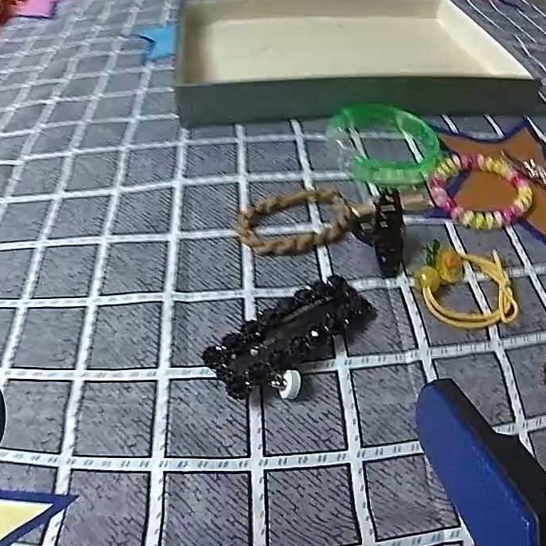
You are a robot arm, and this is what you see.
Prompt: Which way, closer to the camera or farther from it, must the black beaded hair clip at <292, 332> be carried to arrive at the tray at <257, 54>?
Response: farther

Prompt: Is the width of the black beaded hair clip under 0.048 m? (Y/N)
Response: Y

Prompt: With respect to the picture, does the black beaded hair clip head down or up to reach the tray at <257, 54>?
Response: up

